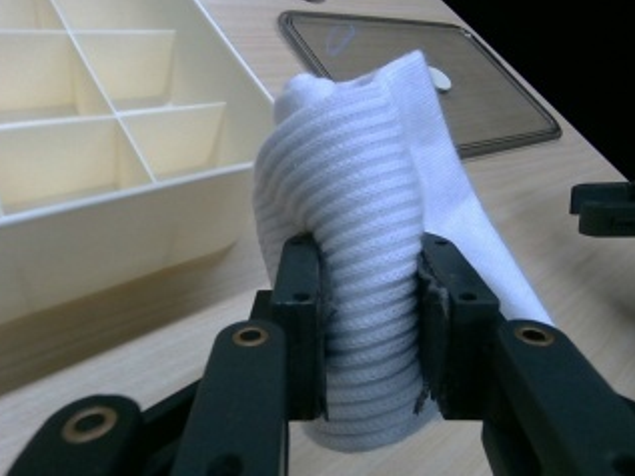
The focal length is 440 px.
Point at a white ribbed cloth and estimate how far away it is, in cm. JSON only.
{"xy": [361, 181], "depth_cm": 9.1}
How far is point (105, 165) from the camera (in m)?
0.22
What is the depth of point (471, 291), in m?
0.08
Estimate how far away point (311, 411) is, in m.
0.08
